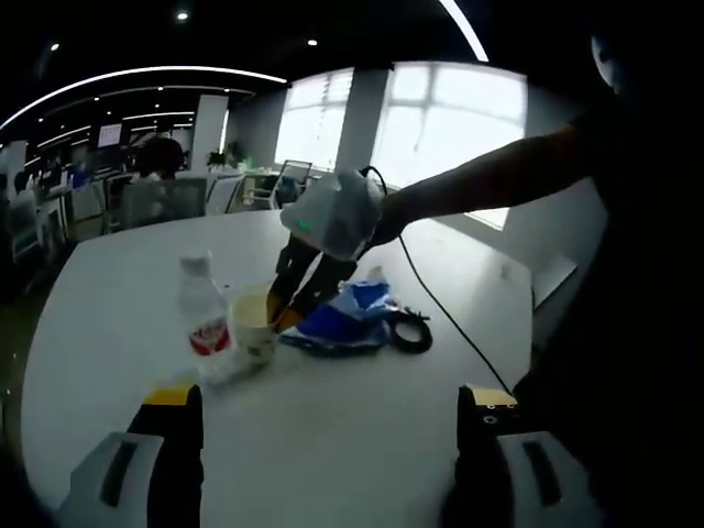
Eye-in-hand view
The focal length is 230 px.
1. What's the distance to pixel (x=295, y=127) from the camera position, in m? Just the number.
3.671
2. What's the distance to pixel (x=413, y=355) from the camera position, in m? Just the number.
0.370
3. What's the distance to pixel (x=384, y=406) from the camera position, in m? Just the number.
0.280
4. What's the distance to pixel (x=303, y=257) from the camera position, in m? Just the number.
0.266
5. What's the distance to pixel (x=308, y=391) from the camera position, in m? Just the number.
0.287
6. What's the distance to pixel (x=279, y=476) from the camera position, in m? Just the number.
0.175
